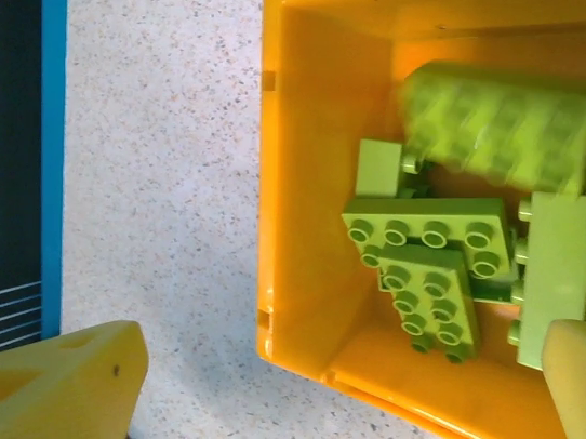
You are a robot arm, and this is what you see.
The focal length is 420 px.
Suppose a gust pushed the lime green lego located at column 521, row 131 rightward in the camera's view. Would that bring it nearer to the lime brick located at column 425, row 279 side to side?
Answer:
no
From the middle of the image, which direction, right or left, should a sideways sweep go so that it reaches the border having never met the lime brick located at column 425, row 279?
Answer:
left
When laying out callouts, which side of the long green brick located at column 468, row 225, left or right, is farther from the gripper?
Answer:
right
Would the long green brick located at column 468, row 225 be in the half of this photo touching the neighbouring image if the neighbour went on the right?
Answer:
yes
